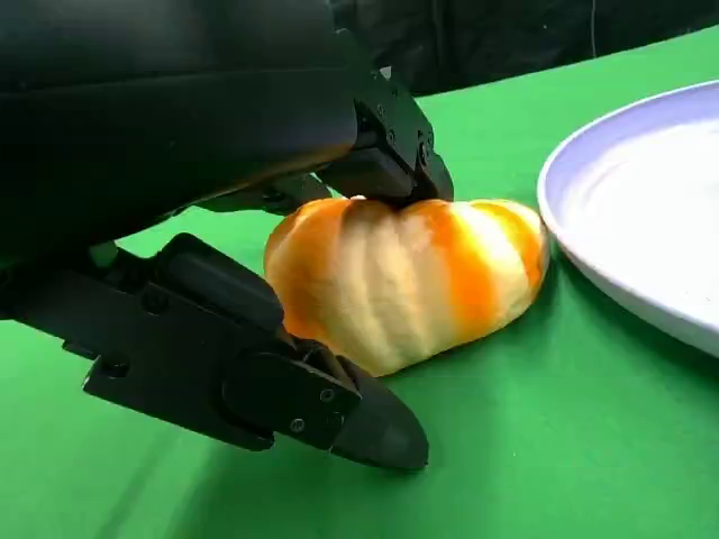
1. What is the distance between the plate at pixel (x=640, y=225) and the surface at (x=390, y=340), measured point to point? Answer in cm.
11.5 centimeters
